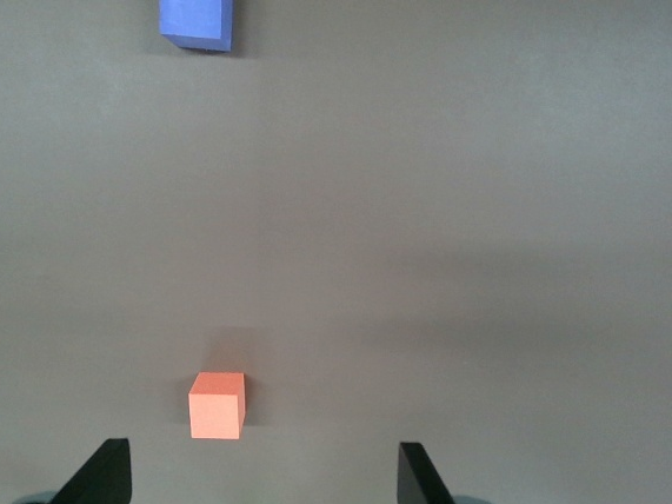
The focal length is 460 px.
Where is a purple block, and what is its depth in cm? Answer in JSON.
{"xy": [198, 24], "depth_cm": 43.6}
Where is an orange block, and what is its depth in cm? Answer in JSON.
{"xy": [218, 405], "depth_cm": 56.2}
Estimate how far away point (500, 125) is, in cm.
51.4
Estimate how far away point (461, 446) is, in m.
0.639
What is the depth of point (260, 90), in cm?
50.7
